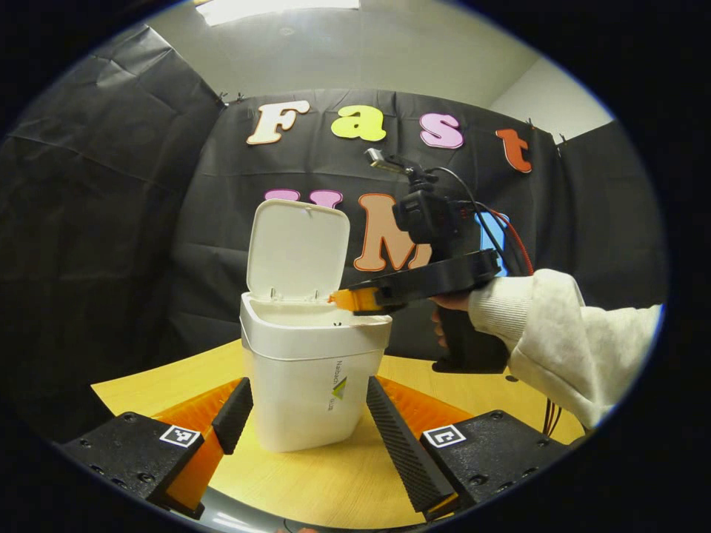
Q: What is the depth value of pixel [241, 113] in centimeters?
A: 84.1 centimeters.
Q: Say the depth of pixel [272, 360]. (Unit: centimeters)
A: 22.1 centimeters.
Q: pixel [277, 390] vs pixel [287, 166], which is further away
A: Pixel [287, 166].
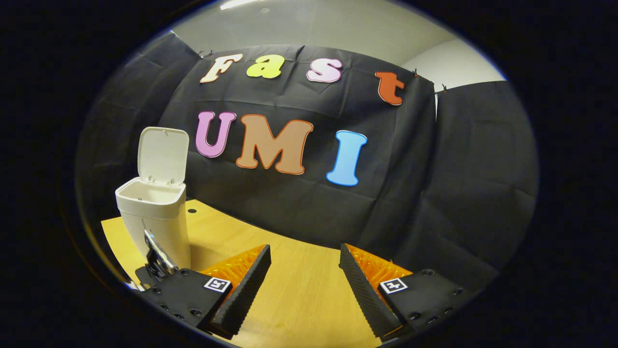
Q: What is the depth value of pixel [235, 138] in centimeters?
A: 77.4 centimeters.
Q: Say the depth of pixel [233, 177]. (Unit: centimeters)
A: 81.1 centimeters.
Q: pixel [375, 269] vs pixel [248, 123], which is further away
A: Pixel [248, 123].
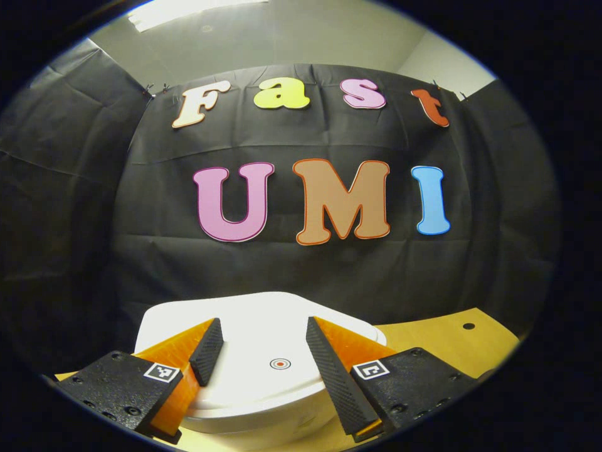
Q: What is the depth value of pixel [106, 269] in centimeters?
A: 50.0 centimeters.
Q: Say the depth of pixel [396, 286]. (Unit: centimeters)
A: 63.4 centimeters.
